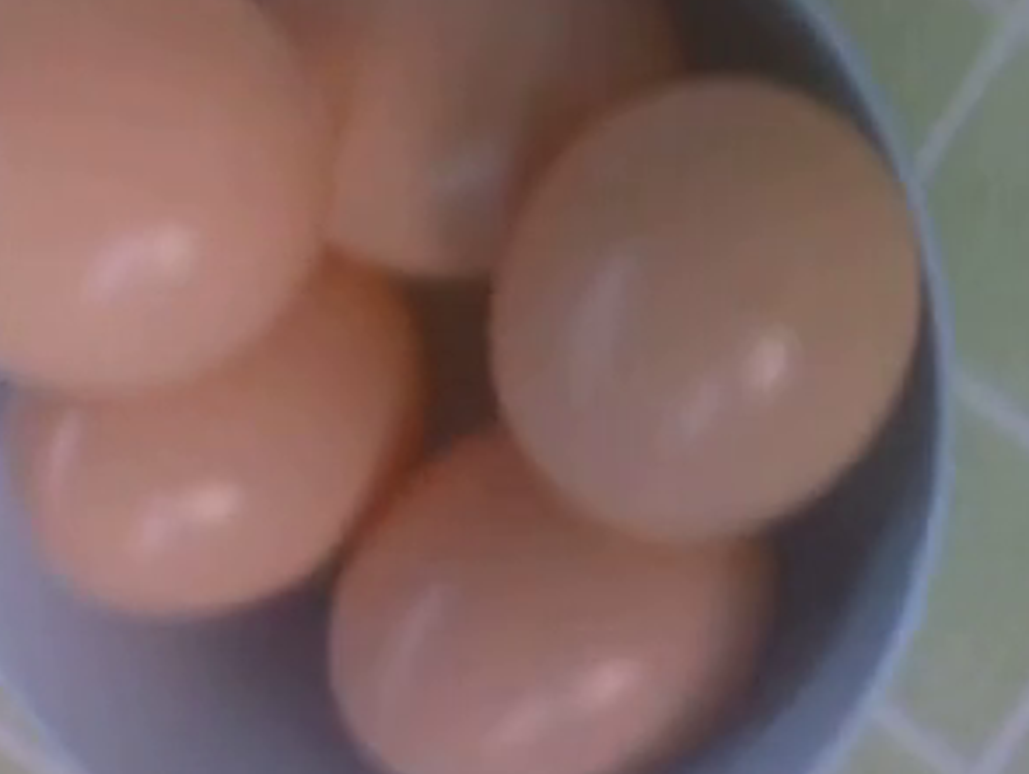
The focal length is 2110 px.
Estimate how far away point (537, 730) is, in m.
0.236
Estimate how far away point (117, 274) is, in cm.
20.2
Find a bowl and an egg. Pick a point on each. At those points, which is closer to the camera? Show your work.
Bowl: pixel (204, 733), depth: about 25.1 cm
Egg: pixel (712, 295), depth: about 20.5 cm
Depths: 20.5 < 25.1
Closer to the camera: egg
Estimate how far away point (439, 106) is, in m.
0.231
